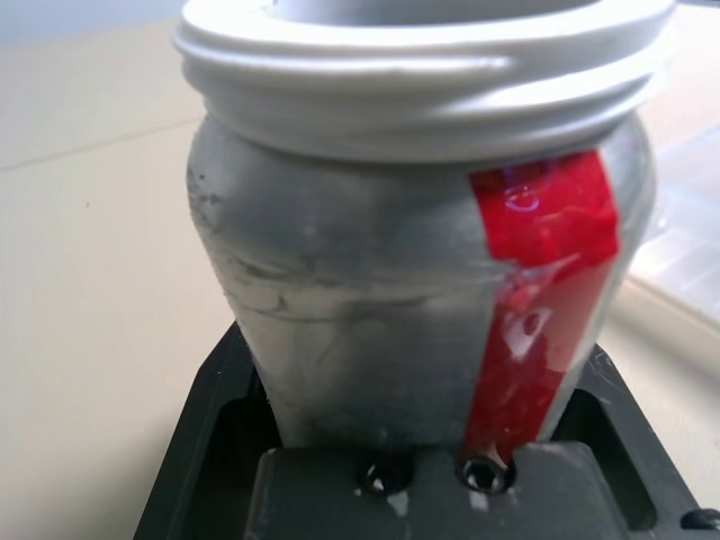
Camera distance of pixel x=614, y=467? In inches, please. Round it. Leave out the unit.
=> 3
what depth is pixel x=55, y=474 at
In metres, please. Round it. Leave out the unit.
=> 0.14
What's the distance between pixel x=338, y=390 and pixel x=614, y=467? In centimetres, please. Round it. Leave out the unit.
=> 5
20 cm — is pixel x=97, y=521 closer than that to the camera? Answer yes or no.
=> yes
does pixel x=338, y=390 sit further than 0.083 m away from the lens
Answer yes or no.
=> no
